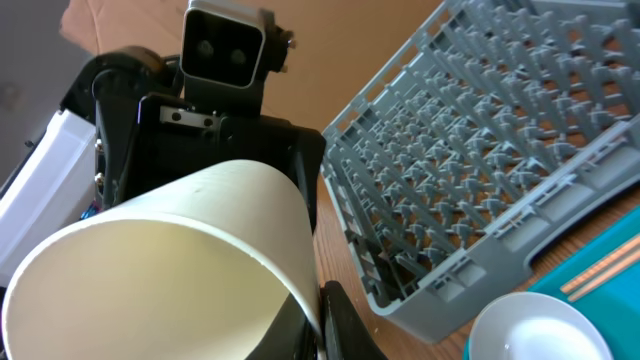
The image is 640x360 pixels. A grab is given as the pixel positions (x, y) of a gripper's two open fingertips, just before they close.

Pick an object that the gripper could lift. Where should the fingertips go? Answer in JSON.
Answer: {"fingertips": [[461, 219], [482, 204]]}

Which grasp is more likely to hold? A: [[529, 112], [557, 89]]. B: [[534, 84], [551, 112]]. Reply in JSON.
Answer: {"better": "A", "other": "slips"}

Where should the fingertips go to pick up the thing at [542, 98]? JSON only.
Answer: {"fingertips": [[531, 111], [556, 87]]}

